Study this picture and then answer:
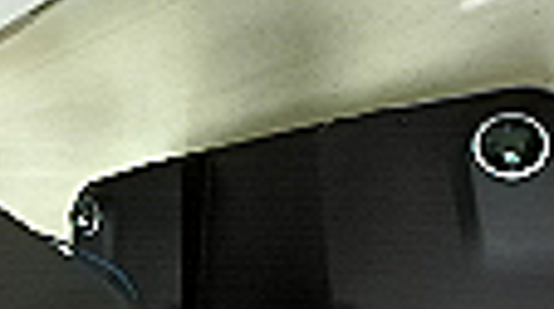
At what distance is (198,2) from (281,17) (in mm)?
213

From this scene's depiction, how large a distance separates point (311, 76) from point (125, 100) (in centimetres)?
48.2

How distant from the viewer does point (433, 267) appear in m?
0.385

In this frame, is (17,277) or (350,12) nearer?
(17,277)

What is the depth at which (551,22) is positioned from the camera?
0.617m

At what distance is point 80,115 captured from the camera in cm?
111.3

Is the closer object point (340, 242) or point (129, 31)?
point (340, 242)

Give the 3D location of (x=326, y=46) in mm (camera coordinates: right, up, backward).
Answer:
(86, 191, -780)

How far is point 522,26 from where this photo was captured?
634mm

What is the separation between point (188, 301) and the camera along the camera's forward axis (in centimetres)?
53.0

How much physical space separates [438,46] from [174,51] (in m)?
0.549

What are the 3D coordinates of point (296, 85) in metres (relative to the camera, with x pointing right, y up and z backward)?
(0.035, 0.126, -0.803)

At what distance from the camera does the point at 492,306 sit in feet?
1.185

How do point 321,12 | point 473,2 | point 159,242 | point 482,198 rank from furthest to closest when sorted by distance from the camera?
1. point 321,12
2. point 473,2
3. point 159,242
4. point 482,198

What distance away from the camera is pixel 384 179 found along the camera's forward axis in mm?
416

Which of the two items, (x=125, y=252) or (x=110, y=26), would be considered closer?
(x=125, y=252)

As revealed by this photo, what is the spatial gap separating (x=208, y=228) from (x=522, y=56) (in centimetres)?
49.8

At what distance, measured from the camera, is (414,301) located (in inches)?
15.25

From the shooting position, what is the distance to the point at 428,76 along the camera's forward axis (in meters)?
0.694

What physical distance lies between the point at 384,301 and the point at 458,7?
0.488 meters

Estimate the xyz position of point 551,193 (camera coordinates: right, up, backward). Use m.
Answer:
(0.214, -0.030, -0.351)

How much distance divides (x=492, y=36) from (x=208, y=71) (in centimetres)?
52.2

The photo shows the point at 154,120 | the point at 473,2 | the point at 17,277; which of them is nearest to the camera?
the point at 17,277
